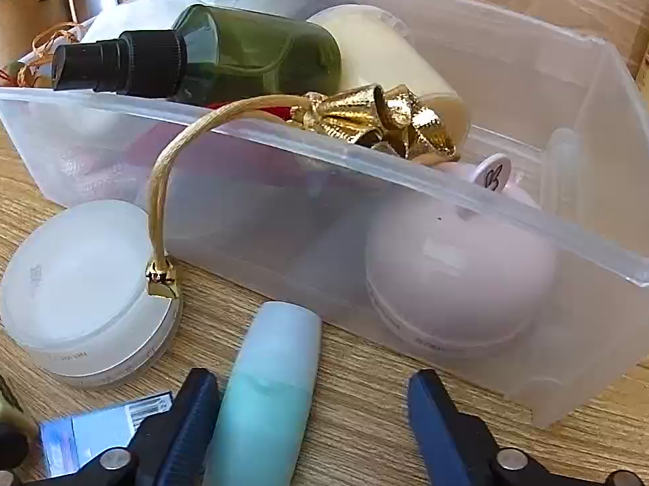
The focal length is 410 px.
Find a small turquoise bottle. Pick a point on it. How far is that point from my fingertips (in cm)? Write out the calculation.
Where the fingertips would meet: at (313, 391), depth ≈ 12.9 cm
Small turquoise bottle: at (263, 417), depth ≈ 10.8 cm
Forward = object depth − fingertip depth = 10.8 − 12.9 = -2.1 cm
Right of the fingertips ≈ -1.4 cm
Down from the fingertips ≈ 0.2 cm
Straight-line distance = √(forward² + right² + down²) = √((-2.1)² + (-1.4)² + 0.2²) = 2.5 cm
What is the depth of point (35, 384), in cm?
12.6
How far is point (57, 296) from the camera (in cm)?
11.5
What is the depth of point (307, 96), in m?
0.092
